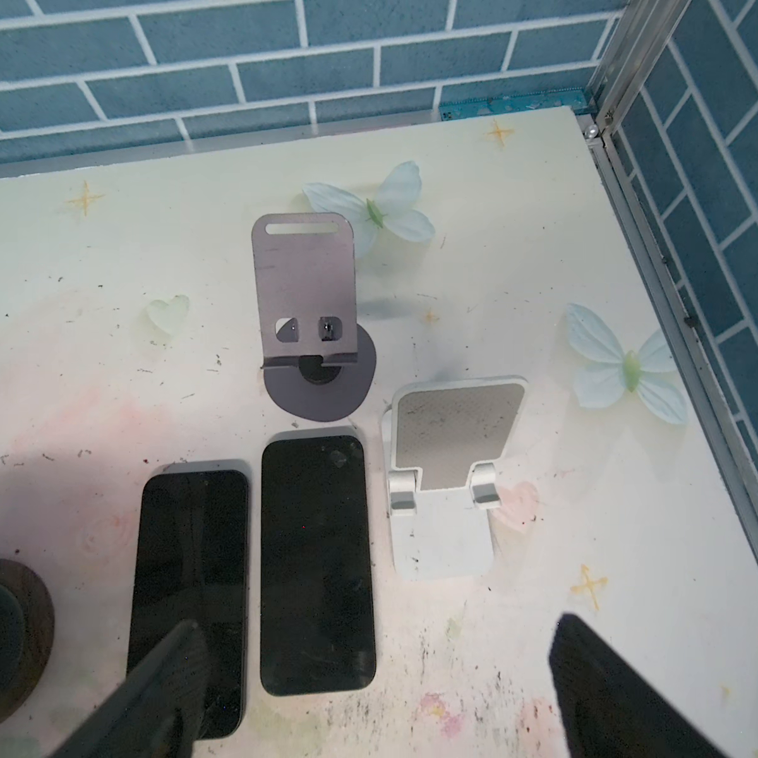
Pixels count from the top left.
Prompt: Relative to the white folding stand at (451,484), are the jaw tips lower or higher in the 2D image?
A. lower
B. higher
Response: A

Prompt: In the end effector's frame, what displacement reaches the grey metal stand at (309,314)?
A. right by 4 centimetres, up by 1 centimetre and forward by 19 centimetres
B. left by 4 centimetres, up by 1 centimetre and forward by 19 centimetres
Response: B

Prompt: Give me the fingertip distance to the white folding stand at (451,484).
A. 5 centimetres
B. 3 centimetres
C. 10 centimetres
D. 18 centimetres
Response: D

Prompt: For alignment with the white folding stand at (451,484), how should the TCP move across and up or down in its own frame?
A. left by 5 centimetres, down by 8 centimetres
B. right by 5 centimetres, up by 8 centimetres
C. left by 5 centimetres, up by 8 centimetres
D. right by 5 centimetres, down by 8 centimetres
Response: D

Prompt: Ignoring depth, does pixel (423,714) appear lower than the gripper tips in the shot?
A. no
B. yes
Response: B

